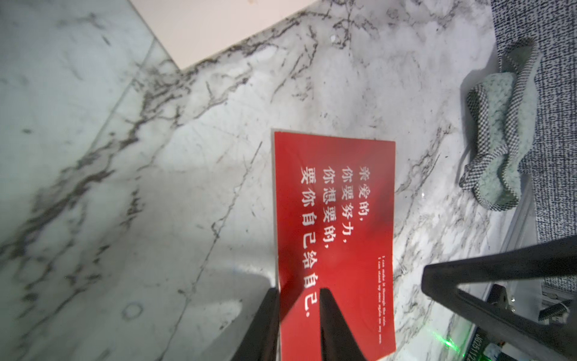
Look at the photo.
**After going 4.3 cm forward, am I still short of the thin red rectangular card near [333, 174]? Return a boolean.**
False

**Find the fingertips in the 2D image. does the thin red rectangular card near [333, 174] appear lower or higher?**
Higher

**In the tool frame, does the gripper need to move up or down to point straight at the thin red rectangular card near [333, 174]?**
Up

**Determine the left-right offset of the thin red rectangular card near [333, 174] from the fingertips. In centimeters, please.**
Right by 1.9 cm

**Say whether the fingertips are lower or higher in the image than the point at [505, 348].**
Higher

